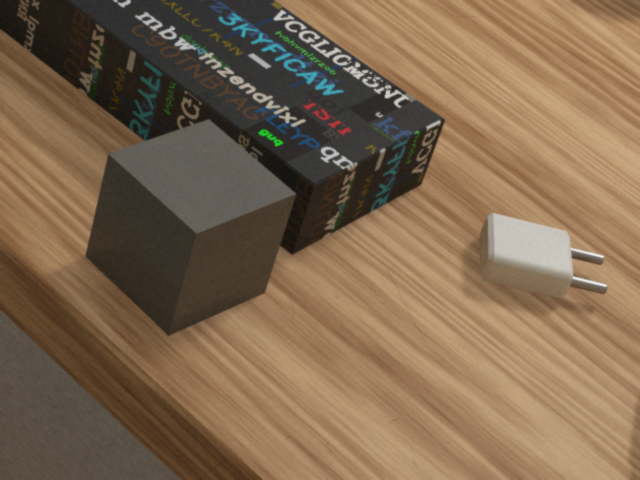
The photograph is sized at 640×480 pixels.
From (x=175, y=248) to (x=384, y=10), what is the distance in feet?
0.907

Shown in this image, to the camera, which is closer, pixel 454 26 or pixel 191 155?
pixel 191 155

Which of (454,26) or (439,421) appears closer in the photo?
(439,421)

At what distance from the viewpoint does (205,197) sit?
0.598 m

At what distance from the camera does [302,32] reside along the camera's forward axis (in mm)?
725

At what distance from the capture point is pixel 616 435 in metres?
0.632

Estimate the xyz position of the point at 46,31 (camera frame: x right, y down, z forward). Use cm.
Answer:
(-11.5, -8.8, 71.2)

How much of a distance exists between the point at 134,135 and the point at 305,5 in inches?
5.97

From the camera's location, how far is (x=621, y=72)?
2.765ft

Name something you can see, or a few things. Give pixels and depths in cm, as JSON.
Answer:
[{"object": "plug", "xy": [532, 257], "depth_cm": 67.9}]

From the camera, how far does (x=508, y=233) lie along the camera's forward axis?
27.08 inches

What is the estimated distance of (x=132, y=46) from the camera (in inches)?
26.89

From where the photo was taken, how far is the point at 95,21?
2.266 ft

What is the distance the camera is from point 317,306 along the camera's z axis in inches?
25.39

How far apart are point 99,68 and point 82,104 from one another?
1.8 cm

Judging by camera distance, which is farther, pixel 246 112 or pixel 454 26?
pixel 454 26

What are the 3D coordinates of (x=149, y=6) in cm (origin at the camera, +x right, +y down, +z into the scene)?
(-7.1, -9.8, 70.9)

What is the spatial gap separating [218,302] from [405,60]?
22.1 cm
